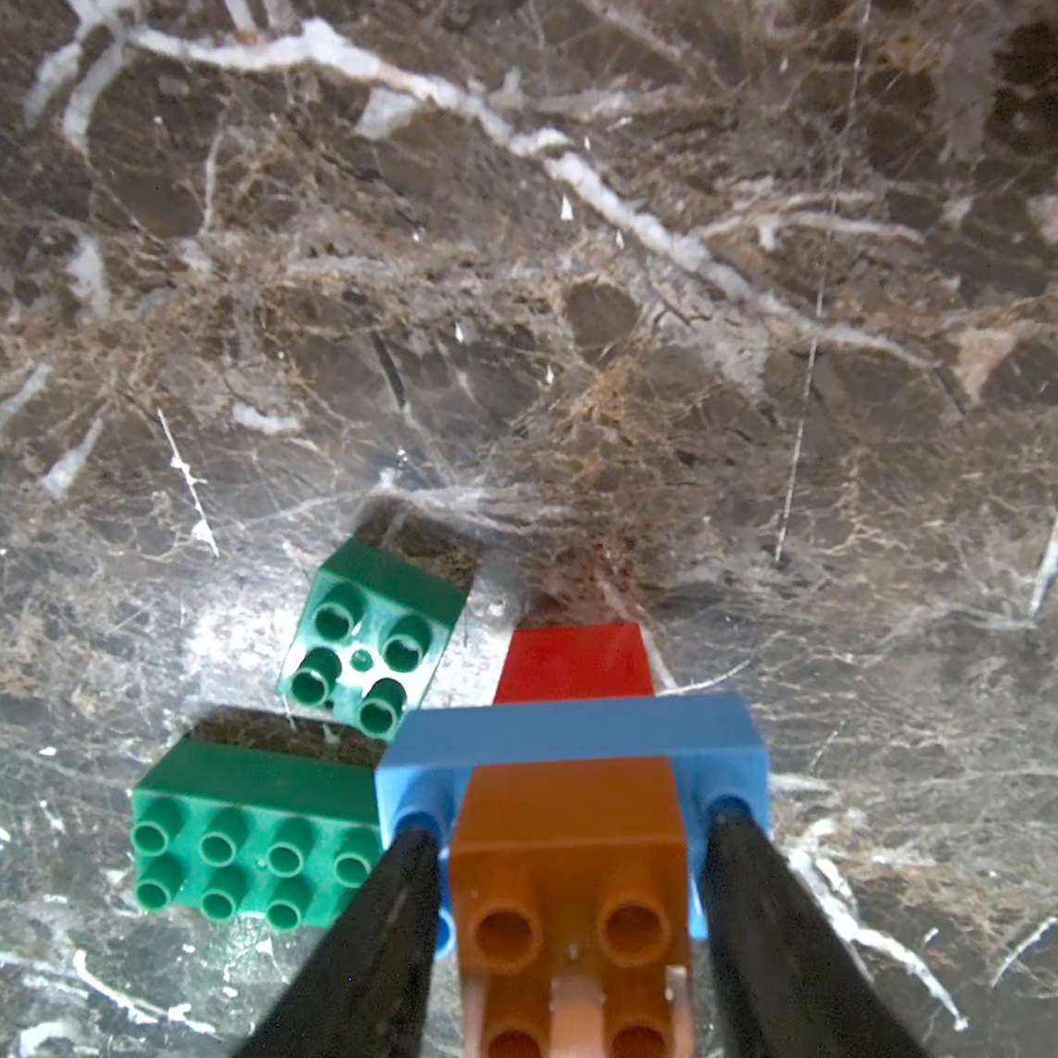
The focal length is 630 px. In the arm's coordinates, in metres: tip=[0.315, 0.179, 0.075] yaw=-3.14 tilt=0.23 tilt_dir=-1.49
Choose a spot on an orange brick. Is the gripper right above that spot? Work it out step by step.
Orange brick: pixel (571, 842)
Where the gripper would land: (580, 853)
Gap right in the picture ≈ -0.001 m
Gap up in the picture ≈ 0.009 m
Picture right, in the arm's axes = (cos(yaw), sin(yaw)) = (cos(-3.14), sin(-3.14)) = (-1.000, -0.002)
Picture up, in the arm's axes = (-sin(yaw), cos(yaw)) = (0.002, -1.000)
Move = gap right × picture right + gap up × picture up = -0.001 × (-1.000, -0.002) + 0.009 × (0.002, -1.000) = (0.001, -0.009) m
Target = tip + move = (0.315, 0.179) + (0.001, -0.009) = (0.316, 0.170) m
Length of the move = √(0.001² + (-0.009)²) = 0.009 m
Lined up (within 0.02 m)? 0.009 < 0.02, so yes
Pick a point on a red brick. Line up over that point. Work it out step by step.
Red brick: pixel (574, 662)
Where the gripper would land: (580, 853)
Gap right in the picture ≈ -0.002 m
Gap up in the picture ≈ 0.004 m
Picture right, in the arm's axes = (cos(yaw), sin(yaw)) = (cos(-3.14), sin(-3.14)) = (-1.000, -0.002)
Picture up, in the arm's axes = (-sin(yaw), cos(yaw)) = (0.002, -1.000)
Move = gap right × picture right + gap up × picture up = -0.002 × (-1.000, -0.002) + 0.004 × (0.002, -1.000) = (0.002, -0.004) m
Target = tip + move = (0.315, 0.179) + (0.002, -0.004) = (0.317, 0.175) m
Length of the move = √(0.002² + (-0.004)²) = 0.004 m
Lined up to begin with (within 0.02 m)? 0.004 < 0.02, so yes
